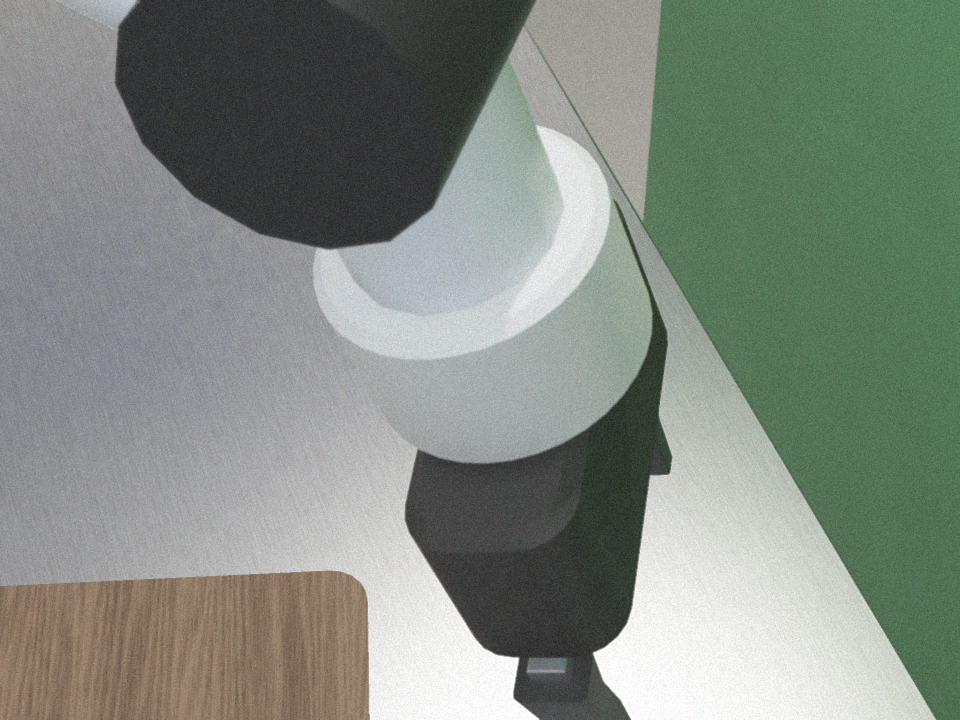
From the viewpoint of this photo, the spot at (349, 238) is 379 millimetres away.
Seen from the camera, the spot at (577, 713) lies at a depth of 486 millimetres.
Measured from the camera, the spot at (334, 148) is 361 millimetres away.
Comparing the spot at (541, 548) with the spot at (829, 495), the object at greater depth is the spot at (829, 495).
